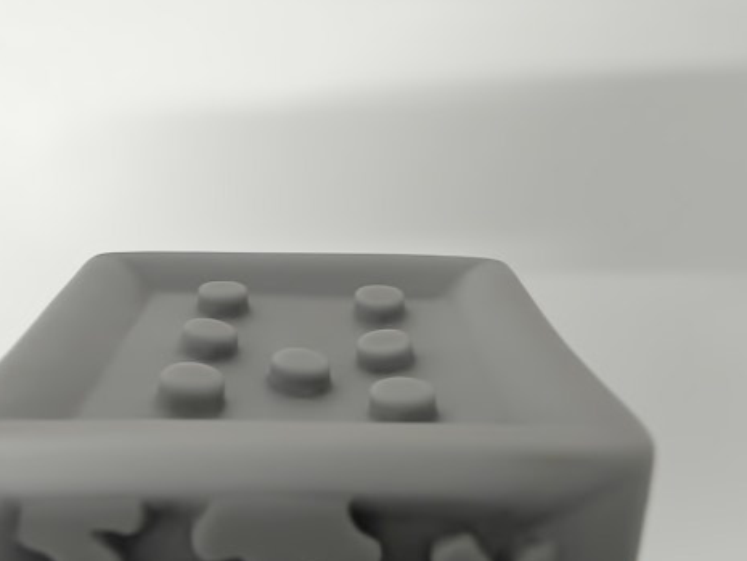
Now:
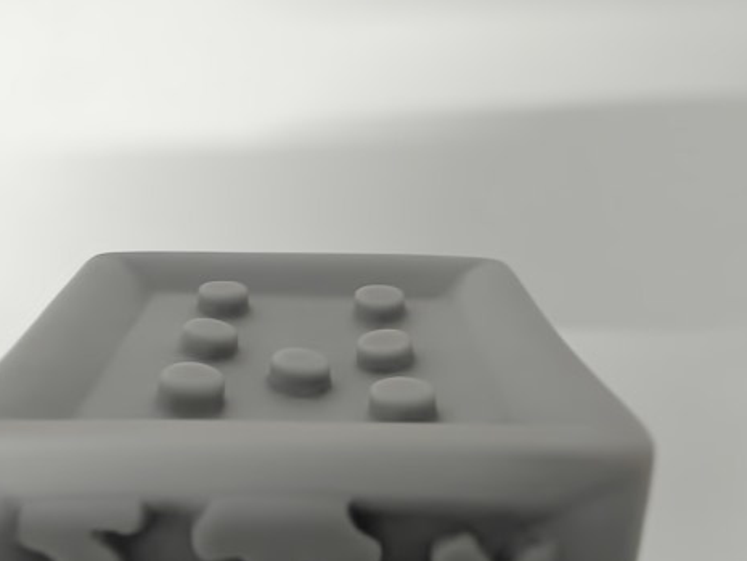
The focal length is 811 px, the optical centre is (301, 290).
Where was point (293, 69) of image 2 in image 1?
[257, 144]
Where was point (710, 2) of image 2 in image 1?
[592, 92]
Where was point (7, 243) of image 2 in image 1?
[25, 282]
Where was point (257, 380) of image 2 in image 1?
moved
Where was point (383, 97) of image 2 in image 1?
[330, 166]
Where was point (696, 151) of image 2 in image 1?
[585, 210]
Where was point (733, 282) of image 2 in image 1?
[619, 315]
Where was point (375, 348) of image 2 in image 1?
moved
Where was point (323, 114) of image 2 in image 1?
[282, 180]
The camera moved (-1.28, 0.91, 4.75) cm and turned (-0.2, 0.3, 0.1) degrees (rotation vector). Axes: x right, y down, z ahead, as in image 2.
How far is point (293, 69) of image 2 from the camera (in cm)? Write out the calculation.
Match in image 1: (257, 144)
Lens distortion: small
With the camera's turn undone = (257, 144) rotated by (0.2, -0.3, -0.1) degrees = (252, 141)
Parallax in y = 141 - 69 = 72 px
Pixels from centre = 141 - 290 = -149 px
Depth = (focal length * move down - pixels from centre * move ahead) / parallax = (811 * 0.91 - (-149) * 4.75) / 72 = (738.01 - (-707.75)) / 72 = 1445.76 / 72 = 20.1 cm
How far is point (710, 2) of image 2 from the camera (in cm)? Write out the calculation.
Match in image 1: (592, 92)
Lens distortion: small
With the camera's turn undone = (592, 92) rotated by (0.2, -0.3, -0.1) degrees = (587, 89)
Parallax in x = 587 - 710 = -123 px
Pixels from centre = 587 - 301 = 286 px
Depth = (focal length * move right - pixels from centre * move ahead) / parallax = (811 * (-1.28) - 286 * 4.75) / (-123) = (-1038.08 - 1358.5) / (-123) = -2396.58 / (-123) = 19.5 cm
